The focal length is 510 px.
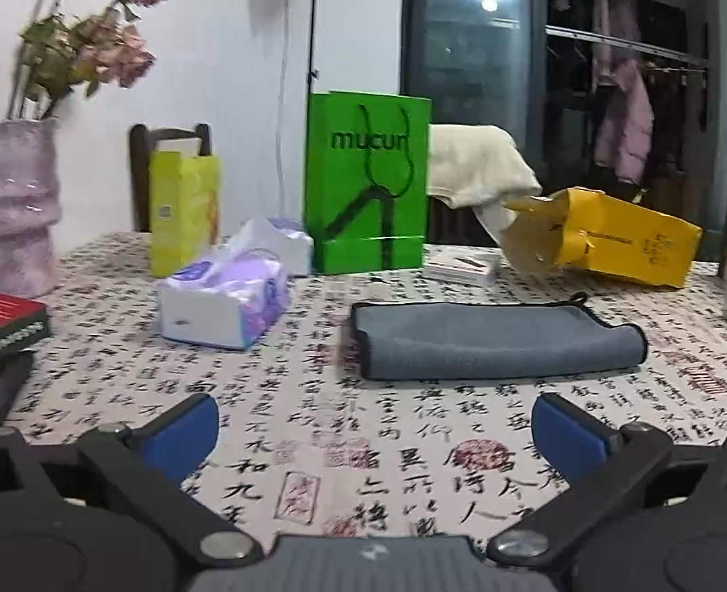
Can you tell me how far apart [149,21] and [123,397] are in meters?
1.012

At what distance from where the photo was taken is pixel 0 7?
502 mm

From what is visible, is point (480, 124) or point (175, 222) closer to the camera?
point (175, 222)

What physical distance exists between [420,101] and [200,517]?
2.432 ft

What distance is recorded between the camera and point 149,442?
0.343 feet

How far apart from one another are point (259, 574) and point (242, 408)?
341 mm

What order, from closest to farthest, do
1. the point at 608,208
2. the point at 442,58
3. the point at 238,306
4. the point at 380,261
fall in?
the point at 238,306 → the point at 608,208 → the point at 380,261 → the point at 442,58

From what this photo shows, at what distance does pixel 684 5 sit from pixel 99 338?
411.1 cm

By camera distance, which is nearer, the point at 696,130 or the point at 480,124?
the point at 480,124

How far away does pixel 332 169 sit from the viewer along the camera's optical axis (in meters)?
0.708

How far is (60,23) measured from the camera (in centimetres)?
44.3

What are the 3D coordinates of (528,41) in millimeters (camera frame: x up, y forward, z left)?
(1185, 2056, -772)

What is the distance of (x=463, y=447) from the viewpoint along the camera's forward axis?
13.58 inches

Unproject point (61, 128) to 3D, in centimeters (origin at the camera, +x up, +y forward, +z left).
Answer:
(29.3, 75.6, 54.7)

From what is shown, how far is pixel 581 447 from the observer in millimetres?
109

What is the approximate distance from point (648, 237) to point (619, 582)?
0.766 meters

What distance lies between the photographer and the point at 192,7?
1225 mm

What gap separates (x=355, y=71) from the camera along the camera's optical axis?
6.622ft

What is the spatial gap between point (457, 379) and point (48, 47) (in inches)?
24.32

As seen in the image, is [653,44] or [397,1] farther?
[653,44]

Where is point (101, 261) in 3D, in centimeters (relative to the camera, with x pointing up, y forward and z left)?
(5.3, 76.0, 43.7)

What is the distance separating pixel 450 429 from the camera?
368 millimetres

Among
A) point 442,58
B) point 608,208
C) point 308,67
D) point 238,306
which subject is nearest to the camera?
point 238,306
